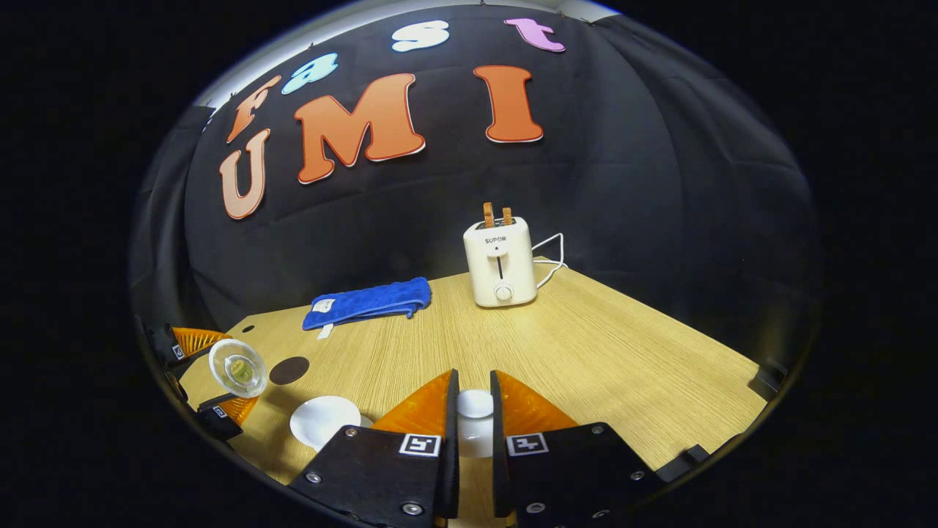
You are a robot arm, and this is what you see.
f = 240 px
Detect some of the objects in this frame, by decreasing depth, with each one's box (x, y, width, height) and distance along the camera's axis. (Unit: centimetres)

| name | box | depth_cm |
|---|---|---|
| blue towel | [303, 277, 128, 53] | 51.9 |
| orange letter | [295, 73, 130, 111] | 45.7 |
| white toaster | [463, 216, 74, 91] | 41.0 |
| dark round coaster | [270, 356, 39, 29] | 29.1 |

